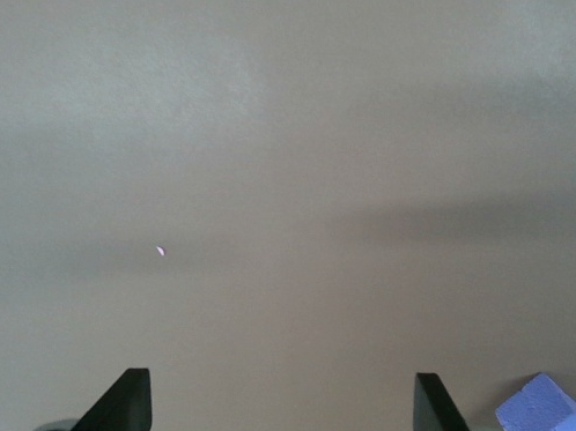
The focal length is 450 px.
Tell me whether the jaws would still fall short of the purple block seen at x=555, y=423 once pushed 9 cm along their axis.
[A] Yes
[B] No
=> [A]
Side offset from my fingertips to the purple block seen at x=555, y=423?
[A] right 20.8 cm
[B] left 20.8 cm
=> [A]
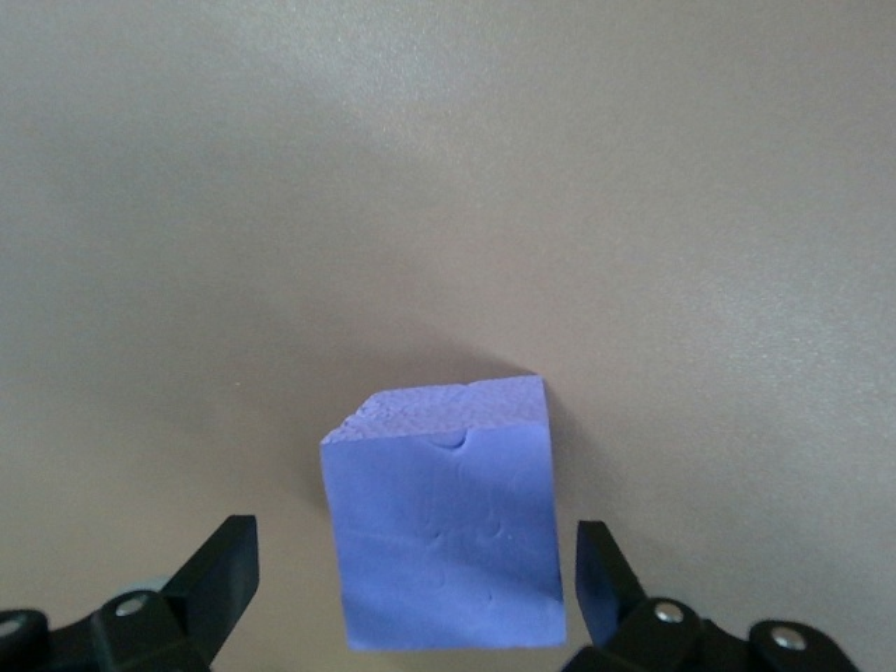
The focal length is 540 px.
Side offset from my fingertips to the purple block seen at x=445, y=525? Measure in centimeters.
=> right 0.9 cm
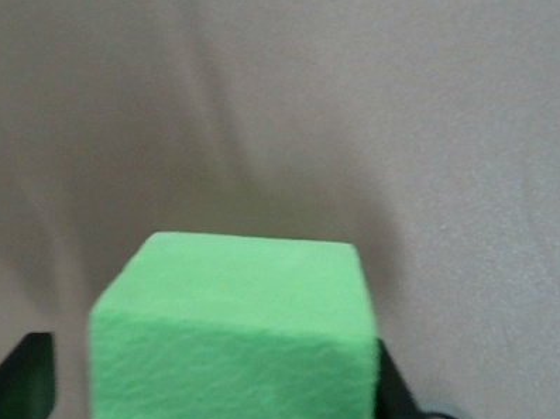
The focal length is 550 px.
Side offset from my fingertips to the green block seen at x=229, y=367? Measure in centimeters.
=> right 0.8 cm
